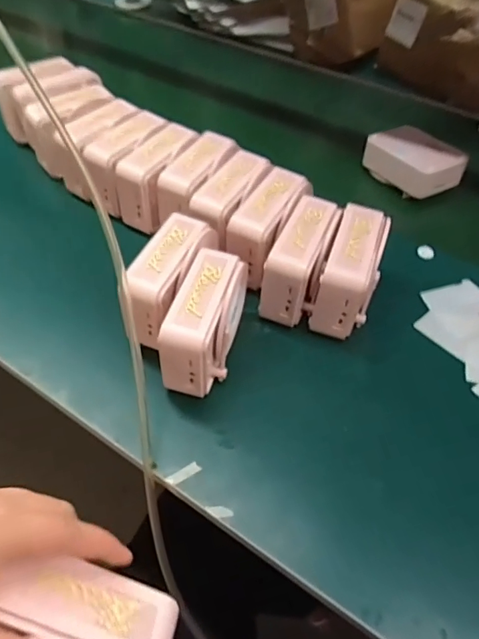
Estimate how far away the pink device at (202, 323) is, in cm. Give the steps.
Edges: (218, 250), (183, 394)
Real size ≈ 15.0 cm
Size in the image = √((218 − 183)² + (394 − 250)²) = 148 px
Focal length ≈ 490 px
Depth = focal length × real size ÷ size in the image = 490 × 15.0 ÷ 148 = 49.7 cm
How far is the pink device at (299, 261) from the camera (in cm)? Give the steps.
Edges: (321, 198), (271, 321)
Real size ≈ 15.2 cm
Size in the image = √((321 − 271)² + (321 − 198)²) = 133 px
Depth = focal length × real size ÷ size in the image = 490 × 15.2 ÷ 133 = 56.0 cm
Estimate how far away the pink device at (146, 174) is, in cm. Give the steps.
Edges: (174, 122), (128, 225)
Real size ≈ 14.8 cm
Size in the image = √((174 − 128)² + (225 − 122)²) = 113 px
Depth = focal length × real size ÷ size in the image = 490 × 14.8 ÷ 113 = 64.2 cm
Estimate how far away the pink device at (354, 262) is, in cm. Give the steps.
Edges: (371, 209), (330, 337)
Real size ≈ 15.0 cm
Size in the image = √((371 − 330)² + (337 − 209)²) = 134 px
Depth = focal length × real size ÷ size in the image = 490 × 15.0 ÷ 134 = 54.9 cm
